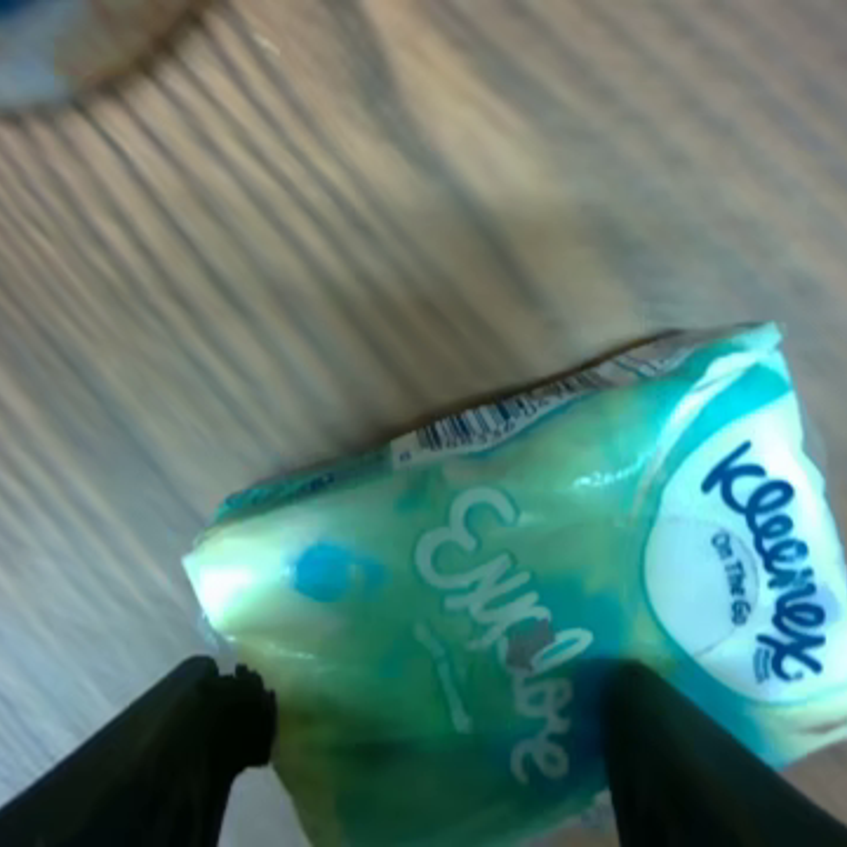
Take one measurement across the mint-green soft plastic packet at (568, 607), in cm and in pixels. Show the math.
Actual size ≈ 7.0 cm
Opposite edges: (281, 714), (828, 511)
Apparent size = sqrt((828 - 281)^2 + (714 - 511)^2) = 583 px
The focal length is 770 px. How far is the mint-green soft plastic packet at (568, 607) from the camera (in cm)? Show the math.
Distance = focal length * actual size / apparent size = 770 * 7.0 / 583 = 9.2 cm
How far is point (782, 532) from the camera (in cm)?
9.1
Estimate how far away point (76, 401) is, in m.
0.114
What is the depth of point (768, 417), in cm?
9.1
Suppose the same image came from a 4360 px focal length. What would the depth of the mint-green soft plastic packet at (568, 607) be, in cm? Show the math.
Distance = focal length * actual size / apparent size = 4360 * 7.0 / 583 = 52.3 cm
